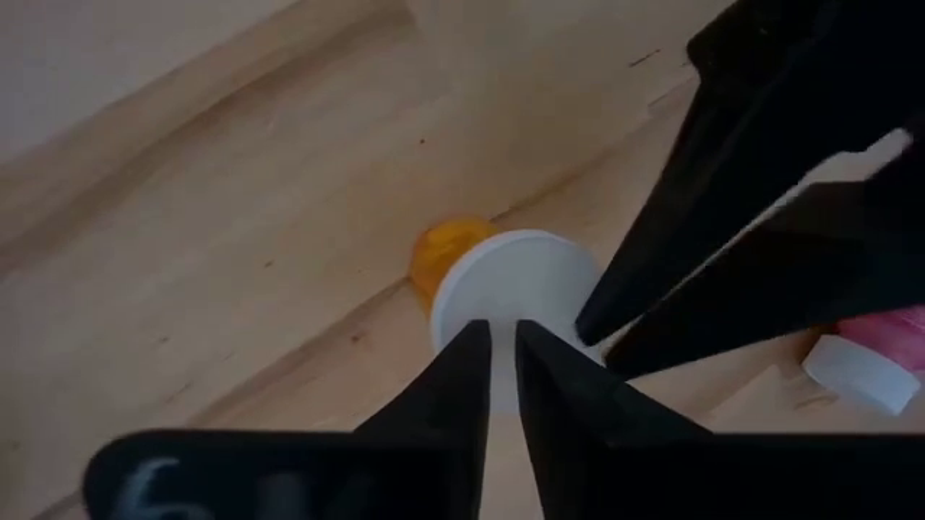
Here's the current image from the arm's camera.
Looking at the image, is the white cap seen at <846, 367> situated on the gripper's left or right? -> Right.
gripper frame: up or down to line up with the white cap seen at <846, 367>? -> Down.
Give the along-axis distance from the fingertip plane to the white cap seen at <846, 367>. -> About 3 in.
